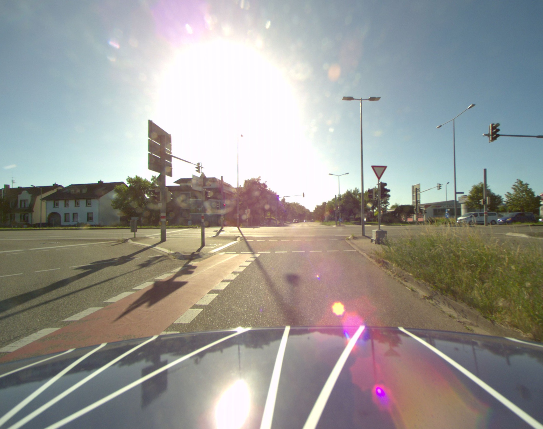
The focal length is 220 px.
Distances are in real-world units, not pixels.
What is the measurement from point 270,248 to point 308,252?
191 centimetres

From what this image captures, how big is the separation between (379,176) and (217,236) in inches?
460

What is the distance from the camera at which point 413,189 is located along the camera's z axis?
36.2 m

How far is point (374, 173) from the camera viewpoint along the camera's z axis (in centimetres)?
1059

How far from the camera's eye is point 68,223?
5152cm

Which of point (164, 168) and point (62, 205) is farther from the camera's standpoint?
point (62, 205)

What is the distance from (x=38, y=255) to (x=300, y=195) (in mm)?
32676

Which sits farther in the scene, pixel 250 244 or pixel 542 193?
pixel 542 193

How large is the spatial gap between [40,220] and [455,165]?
3156 inches

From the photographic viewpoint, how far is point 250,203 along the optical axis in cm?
5602

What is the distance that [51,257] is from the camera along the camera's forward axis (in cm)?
996

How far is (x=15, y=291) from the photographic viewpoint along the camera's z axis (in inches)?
224

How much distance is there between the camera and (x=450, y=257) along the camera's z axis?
15.8 feet

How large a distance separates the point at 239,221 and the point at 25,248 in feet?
147

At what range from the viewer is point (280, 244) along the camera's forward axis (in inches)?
472

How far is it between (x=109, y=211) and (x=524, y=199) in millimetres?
86049

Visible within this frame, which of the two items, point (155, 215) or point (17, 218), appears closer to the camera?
point (155, 215)

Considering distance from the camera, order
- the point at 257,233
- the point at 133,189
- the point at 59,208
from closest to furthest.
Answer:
the point at 257,233 → the point at 133,189 → the point at 59,208

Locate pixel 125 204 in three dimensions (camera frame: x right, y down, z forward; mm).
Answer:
(-28129, -1928, 45399)

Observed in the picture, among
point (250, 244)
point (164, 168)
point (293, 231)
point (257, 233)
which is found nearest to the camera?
point (250, 244)

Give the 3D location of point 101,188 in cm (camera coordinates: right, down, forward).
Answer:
(-3732, -576, 5211)

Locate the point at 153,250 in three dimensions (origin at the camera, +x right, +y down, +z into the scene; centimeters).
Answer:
(-561, 172, 1106)

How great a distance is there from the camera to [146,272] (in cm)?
694
